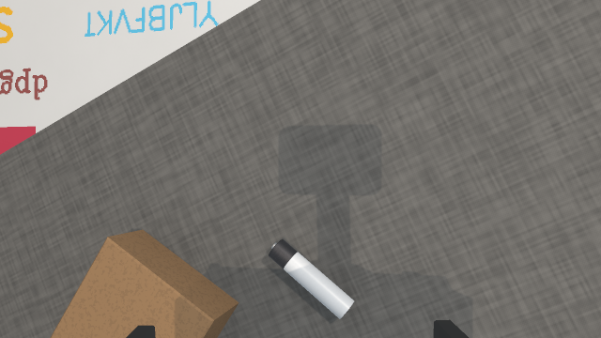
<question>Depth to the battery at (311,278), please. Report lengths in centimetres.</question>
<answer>21cm</answer>
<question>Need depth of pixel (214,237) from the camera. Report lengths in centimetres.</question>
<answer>23cm</answer>
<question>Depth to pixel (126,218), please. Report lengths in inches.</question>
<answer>10in</answer>
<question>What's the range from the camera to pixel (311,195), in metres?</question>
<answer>0.22m</answer>
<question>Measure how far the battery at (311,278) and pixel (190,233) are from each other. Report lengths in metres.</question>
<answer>0.07m</answer>
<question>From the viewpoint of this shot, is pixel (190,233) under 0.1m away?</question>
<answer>nope</answer>
